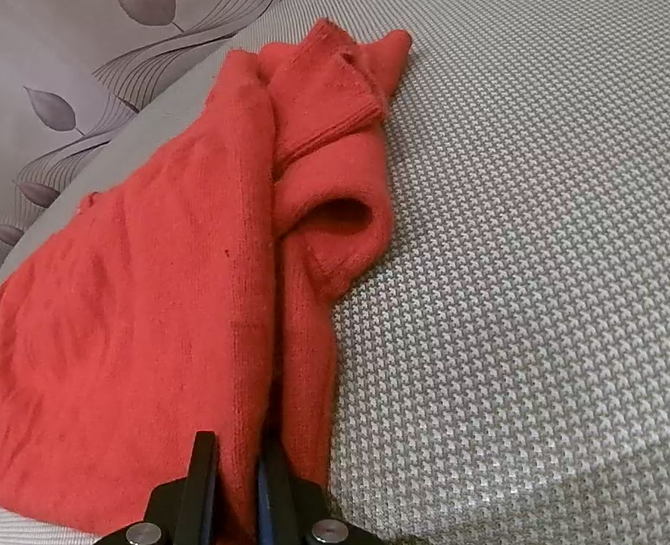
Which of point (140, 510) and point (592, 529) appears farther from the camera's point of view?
point (140, 510)

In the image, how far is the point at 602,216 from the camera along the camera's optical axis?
0.104m

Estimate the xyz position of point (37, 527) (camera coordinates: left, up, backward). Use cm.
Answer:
(14.6, -12.8, -16.7)

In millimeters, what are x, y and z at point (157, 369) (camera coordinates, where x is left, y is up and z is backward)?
(61, -33, -147)

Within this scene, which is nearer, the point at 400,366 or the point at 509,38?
the point at 400,366

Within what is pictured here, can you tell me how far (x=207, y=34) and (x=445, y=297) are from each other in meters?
0.452

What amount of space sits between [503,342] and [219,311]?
71 millimetres

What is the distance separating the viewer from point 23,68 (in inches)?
17.41

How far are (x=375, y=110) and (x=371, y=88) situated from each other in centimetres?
1.1

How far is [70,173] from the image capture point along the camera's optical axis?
594 mm

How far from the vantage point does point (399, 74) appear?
0.616 feet

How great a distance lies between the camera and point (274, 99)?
18.0 cm

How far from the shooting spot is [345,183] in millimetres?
133

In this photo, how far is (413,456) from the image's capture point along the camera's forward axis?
0.099 meters

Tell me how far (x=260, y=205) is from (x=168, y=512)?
0.091m

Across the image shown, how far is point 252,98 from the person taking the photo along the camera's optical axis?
17.4 centimetres

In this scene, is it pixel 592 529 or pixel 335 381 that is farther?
pixel 335 381

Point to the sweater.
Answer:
[134,345]
